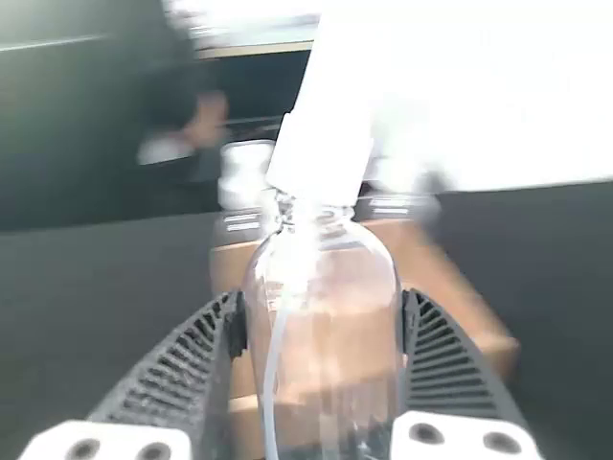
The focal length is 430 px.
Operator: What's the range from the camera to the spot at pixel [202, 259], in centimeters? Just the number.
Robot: 40.7
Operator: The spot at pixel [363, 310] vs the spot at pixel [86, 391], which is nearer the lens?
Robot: spot at pixel [363, 310]
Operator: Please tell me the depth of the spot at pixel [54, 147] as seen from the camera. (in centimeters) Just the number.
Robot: 71.1
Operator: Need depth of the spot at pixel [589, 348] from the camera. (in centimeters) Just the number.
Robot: 29.4
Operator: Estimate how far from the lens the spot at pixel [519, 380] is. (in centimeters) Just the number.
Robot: 27.8
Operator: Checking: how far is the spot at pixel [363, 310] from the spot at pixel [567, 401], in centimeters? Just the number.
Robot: 22.6
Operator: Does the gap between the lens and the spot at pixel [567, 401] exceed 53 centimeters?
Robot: No.
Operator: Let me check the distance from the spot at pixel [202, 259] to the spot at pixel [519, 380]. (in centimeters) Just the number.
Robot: 27.3
